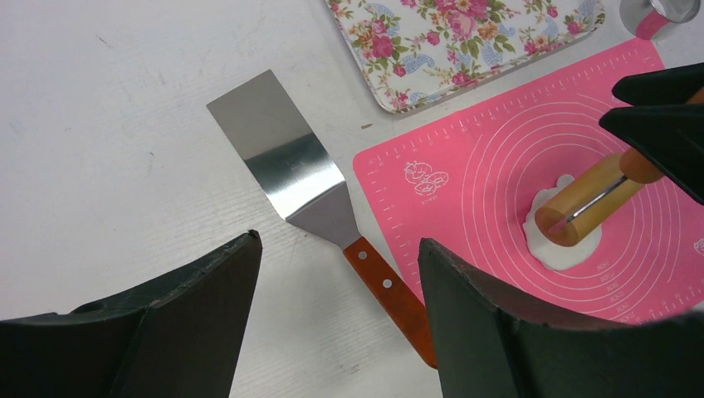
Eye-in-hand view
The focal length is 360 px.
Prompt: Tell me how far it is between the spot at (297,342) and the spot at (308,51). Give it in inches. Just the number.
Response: 11.0

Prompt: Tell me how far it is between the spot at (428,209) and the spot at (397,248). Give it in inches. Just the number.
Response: 2.0

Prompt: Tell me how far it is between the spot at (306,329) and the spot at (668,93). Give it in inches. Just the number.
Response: 12.6

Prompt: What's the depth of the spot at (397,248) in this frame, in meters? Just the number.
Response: 0.348

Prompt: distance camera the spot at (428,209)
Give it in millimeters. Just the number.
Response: 358

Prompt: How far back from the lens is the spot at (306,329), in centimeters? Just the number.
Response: 32.6

